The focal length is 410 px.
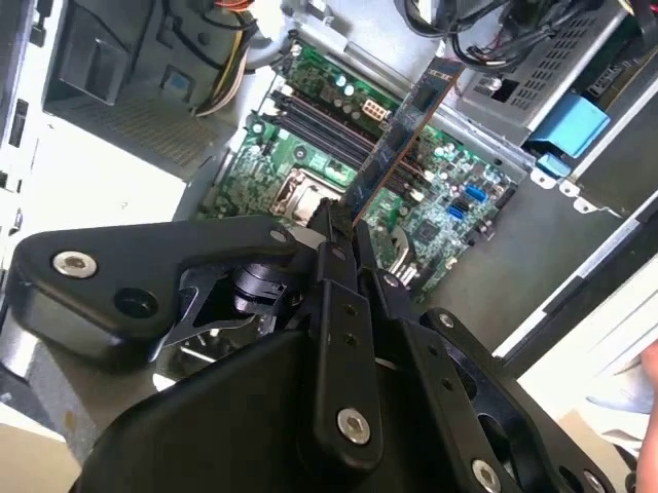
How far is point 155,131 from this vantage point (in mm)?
272

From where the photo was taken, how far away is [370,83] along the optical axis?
1.152ft

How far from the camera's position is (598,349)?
518 millimetres

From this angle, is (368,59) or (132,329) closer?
(132,329)

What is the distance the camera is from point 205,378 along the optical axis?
0.067 metres

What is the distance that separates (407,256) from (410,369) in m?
0.265

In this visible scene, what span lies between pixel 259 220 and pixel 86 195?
17.5cm

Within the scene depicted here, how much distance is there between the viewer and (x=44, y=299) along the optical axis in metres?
0.062

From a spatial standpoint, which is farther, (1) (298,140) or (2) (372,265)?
(1) (298,140)

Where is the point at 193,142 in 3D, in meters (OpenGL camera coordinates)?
(-0.097, 0.075, -0.293)

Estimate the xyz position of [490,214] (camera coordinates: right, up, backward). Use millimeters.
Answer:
(160, 31, -398)

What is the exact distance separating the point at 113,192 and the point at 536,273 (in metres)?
0.303

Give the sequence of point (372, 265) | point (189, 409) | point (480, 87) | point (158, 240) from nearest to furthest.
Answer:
point (189, 409)
point (158, 240)
point (372, 265)
point (480, 87)

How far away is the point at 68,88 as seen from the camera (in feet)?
0.747

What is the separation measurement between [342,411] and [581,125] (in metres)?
0.227

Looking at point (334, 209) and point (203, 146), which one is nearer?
point (334, 209)

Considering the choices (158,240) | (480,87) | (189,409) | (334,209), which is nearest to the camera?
(189,409)

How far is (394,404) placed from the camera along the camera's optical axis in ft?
0.265

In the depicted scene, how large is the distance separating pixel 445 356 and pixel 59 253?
0.259 feet

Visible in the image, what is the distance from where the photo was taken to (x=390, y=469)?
6.6 cm

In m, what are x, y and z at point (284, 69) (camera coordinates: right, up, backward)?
(-0.036, 0.146, -0.335)

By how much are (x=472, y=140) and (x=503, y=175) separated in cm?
4.5

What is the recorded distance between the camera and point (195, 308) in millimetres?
94
